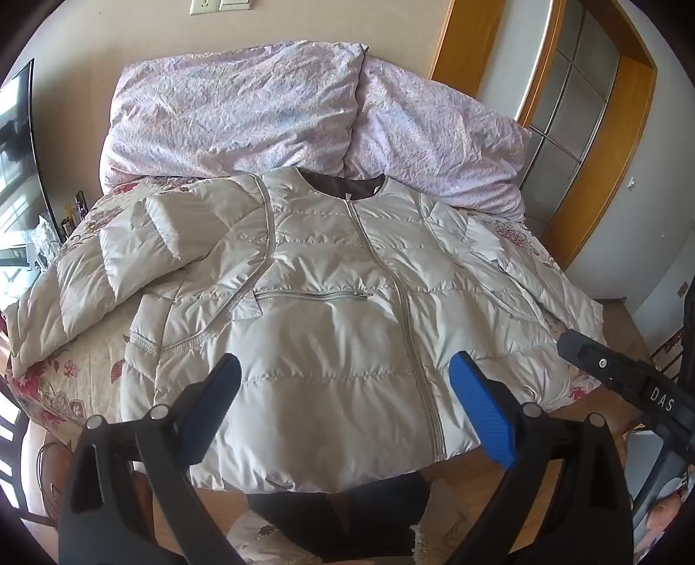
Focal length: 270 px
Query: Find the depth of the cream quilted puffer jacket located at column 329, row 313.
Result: Around 26.3 cm.
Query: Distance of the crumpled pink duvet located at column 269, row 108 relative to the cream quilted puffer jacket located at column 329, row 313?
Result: Around 47.4 cm.
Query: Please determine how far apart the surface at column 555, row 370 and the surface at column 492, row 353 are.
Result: Around 11.2 cm.
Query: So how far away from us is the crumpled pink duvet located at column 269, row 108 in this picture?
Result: Around 46.4 cm.
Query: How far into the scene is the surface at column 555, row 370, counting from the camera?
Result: Around 27.5 cm.
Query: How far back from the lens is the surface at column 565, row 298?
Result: Around 45.0 cm.
